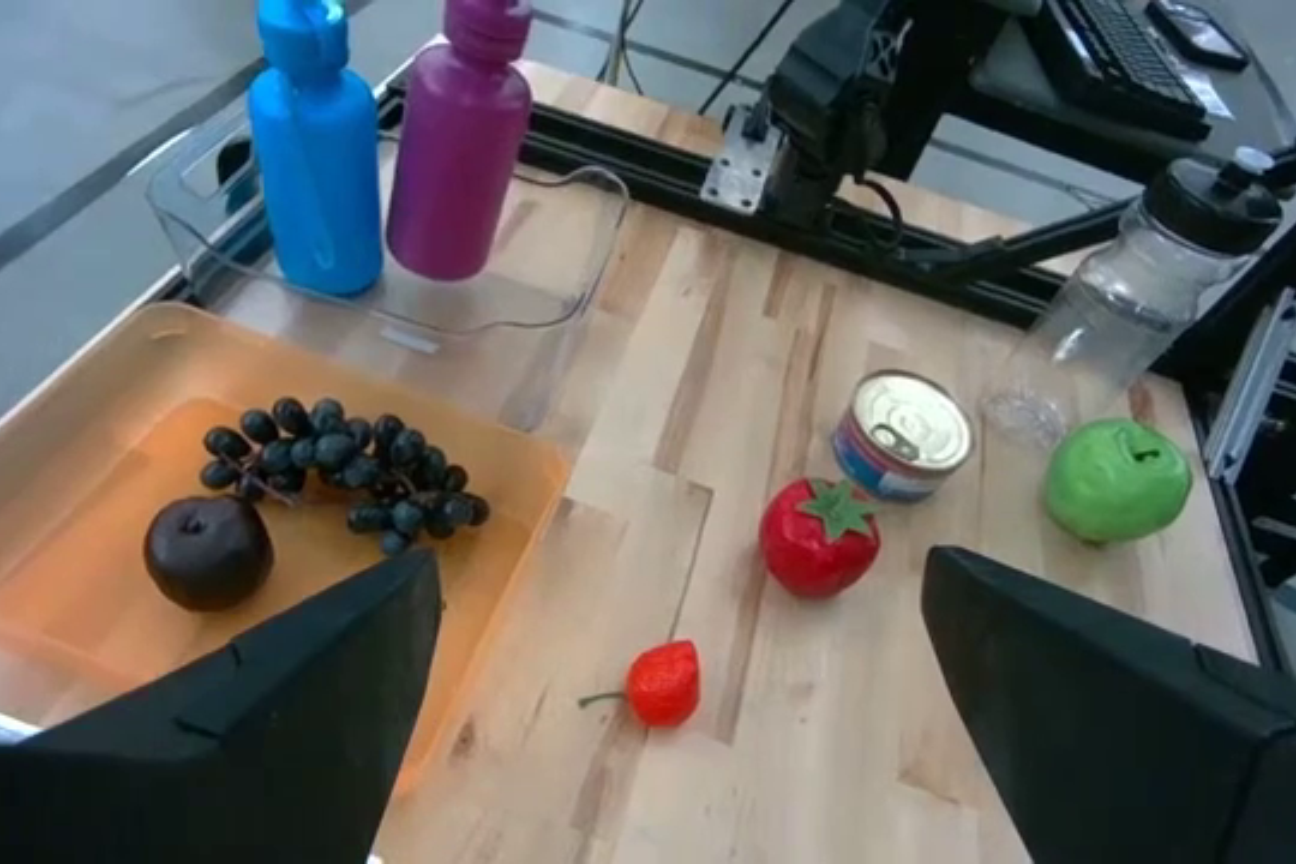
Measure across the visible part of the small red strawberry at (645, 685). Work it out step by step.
Actual size ≈ 3.7 cm
Opposite edges: (629, 664), (676, 725)
Size in the image = sqrt((676 - 629)^2 + (725 - 664)^2) = 77 px
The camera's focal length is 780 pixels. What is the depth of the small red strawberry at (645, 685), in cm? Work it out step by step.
Depth = focal length * actual size / size in the image = 780 * 3.7 / 77 = 37.5 cm
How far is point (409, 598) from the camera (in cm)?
9.3
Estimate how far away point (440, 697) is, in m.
0.38
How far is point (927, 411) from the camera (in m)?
0.52
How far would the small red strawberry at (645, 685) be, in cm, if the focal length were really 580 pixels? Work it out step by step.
Depth = focal length * actual size / size in the image = 580 * 3.7 / 77 = 27.9 cm
